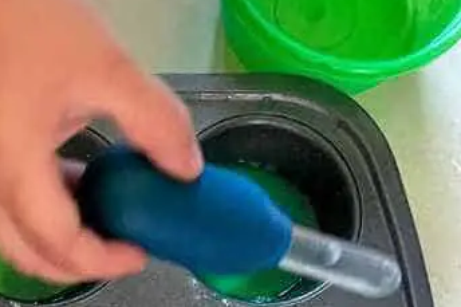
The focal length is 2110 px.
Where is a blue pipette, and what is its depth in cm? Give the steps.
Pixel: (219, 224)
Opposite edges: (79, 181), (401, 280)
Size in the image = √((401 - 79)² + (280 - 181)²) = 337 px
True size ≈ 10.7 cm
Depth = focal length × true size / size in the image = 2110 × 10.7 / 337 = 67.0 cm
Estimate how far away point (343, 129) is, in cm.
77.9
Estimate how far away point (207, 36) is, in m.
0.855
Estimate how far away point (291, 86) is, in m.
0.779
